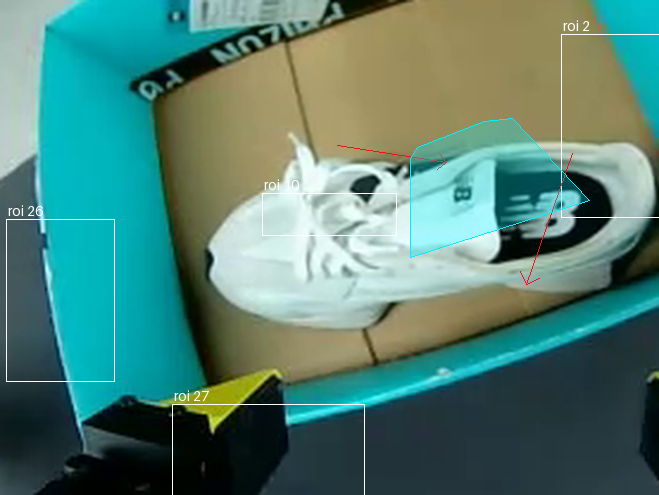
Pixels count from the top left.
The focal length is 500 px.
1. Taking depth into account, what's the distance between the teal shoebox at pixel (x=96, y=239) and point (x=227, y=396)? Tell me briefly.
It's about 256 mm.
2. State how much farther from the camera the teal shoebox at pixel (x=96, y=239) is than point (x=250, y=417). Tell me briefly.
by 216 mm
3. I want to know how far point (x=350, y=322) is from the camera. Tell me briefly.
Depth: 329 mm.
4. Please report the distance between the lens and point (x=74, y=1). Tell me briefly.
Somewhere near 1639 mm.
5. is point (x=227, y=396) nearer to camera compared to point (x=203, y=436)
nope
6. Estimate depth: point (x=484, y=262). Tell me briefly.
It's about 244 mm away.
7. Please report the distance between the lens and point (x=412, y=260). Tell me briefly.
Roughly 257 mm.
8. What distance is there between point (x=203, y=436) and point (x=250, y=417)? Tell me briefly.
20 mm
